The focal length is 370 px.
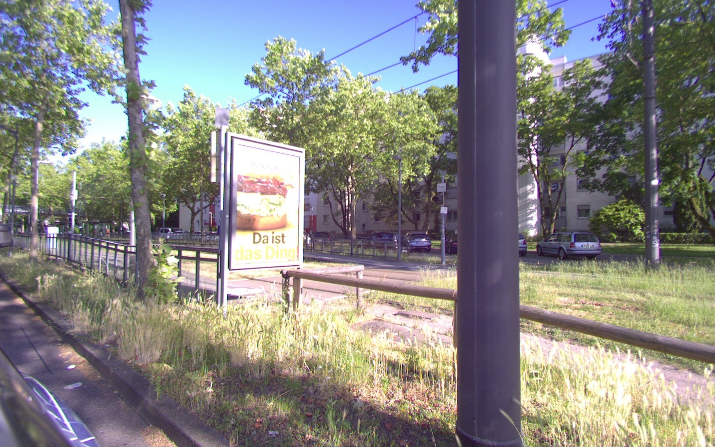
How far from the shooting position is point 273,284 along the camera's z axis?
31.3ft

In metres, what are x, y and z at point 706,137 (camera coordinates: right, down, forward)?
(20.03, -4.65, 20.99)

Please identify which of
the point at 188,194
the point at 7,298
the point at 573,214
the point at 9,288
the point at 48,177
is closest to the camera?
the point at 7,298

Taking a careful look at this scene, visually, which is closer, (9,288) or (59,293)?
(59,293)

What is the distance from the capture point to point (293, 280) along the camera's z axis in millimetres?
10291

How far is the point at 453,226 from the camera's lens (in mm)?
45977

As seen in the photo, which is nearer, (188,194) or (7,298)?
(7,298)

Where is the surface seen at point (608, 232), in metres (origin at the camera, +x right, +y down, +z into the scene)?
(25.21, 0.95, 36.52)

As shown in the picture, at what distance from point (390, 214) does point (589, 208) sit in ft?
76.3

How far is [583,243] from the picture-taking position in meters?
18.9

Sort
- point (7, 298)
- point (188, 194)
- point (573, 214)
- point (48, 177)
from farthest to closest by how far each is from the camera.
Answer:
point (48, 177) > point (188, 194) > point (573, 214) > point (7, 298)

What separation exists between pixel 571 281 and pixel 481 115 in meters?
9.59

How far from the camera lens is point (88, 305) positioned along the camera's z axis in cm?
669

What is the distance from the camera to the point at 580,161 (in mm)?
31643

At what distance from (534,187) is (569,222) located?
570cm

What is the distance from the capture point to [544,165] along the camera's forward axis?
3245 centimetres

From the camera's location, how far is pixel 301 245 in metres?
6.18

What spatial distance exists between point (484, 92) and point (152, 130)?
529 centimetres

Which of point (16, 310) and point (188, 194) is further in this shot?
point (188, 194)

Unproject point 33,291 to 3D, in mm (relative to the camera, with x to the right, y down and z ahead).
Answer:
(-6916, 1468, 8073)

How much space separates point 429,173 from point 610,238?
55.6 ft

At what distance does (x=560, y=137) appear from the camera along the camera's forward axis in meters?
28.8

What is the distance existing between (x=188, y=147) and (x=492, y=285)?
28.1 m
